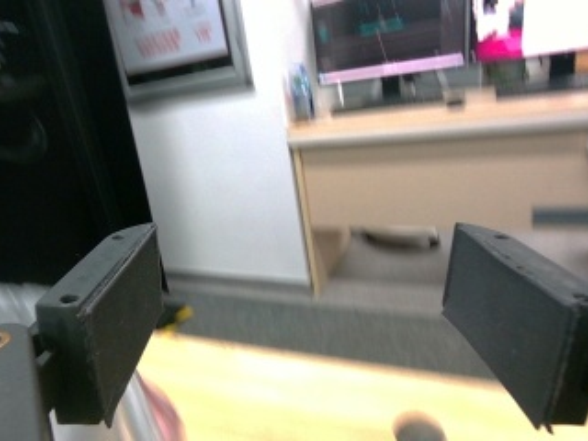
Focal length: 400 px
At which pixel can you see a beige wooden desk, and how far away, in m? [449, 173], 1.38 metres
